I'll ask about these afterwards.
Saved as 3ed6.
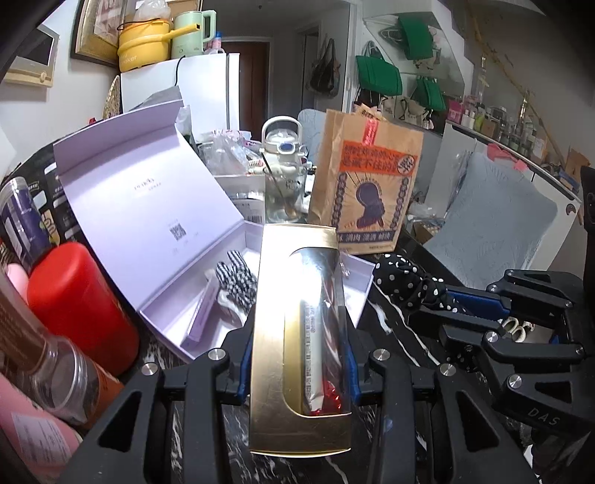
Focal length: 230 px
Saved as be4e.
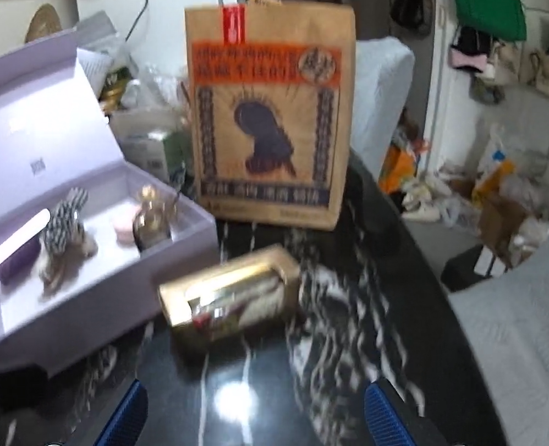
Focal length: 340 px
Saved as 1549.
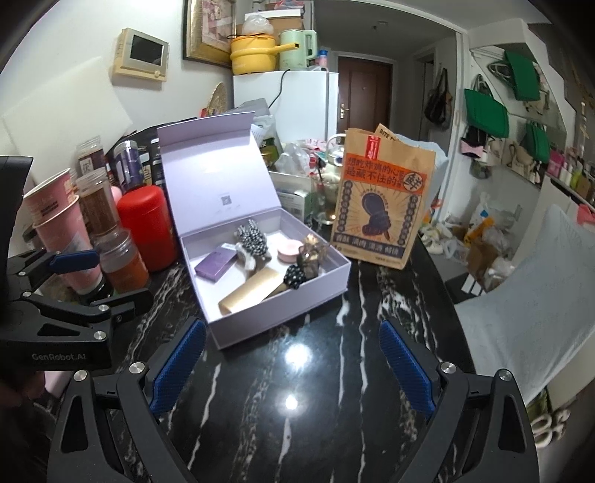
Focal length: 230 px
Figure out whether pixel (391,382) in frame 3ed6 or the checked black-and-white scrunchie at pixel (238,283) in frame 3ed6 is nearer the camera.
Pixel (391,382) in frame 3ed6, I think.
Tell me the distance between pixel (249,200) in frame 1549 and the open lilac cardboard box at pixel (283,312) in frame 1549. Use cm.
roughly 25.9 cm
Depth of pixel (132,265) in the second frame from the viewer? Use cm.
Estimated at 23.7 cm.
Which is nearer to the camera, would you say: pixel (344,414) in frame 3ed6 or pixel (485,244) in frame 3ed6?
It's pixel (344,414) in frame 3ed6.
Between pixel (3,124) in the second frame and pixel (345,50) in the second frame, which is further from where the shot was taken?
pixel (3,124) in the second frame
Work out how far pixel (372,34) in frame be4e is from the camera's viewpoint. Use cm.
It's 286.1 cm away.
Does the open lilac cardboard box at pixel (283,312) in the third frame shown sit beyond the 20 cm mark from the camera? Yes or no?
yes
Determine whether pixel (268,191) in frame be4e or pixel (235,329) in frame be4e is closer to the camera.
Should be pixel (235,329) in frame be4e.
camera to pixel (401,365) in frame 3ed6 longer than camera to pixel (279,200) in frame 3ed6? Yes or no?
no
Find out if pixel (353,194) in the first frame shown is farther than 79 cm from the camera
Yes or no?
no
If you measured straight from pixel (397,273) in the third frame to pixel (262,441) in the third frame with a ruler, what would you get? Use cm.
About 36.0 cm, straight-line.
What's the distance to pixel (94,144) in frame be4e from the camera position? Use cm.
Depth: 40.2 cm.
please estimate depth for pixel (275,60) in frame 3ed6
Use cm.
Roughly 262.9 cm from the viewpoint.
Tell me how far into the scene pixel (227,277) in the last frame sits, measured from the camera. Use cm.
Somewhere near 39.2 cm.
